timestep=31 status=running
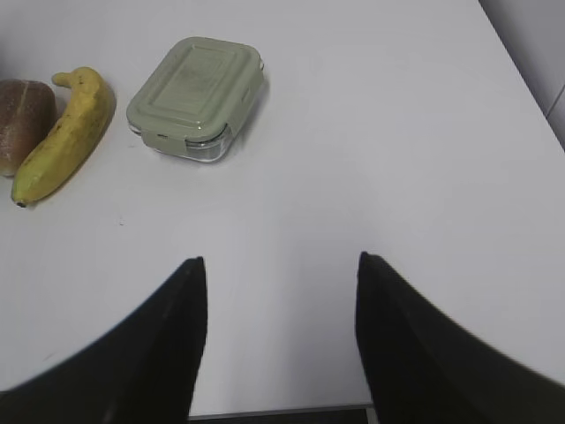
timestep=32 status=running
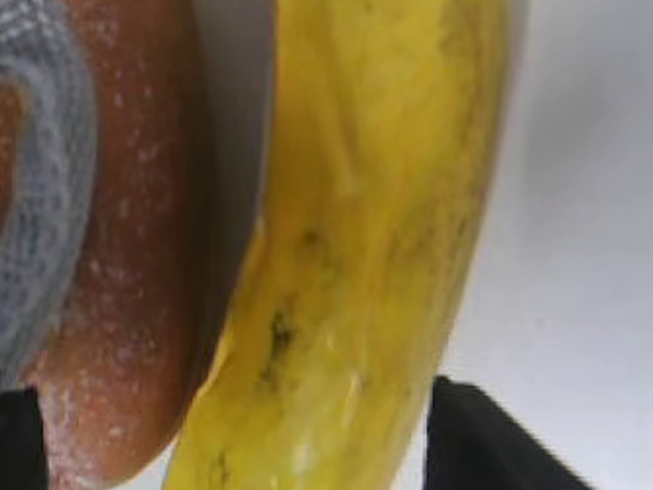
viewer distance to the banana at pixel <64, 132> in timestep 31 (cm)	42.8
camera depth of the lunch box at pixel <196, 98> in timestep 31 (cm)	41.3
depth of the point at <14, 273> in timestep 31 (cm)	38.4
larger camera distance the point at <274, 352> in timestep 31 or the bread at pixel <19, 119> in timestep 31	bread at pixel <19, 119> in timestep 31
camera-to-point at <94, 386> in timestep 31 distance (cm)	6.5
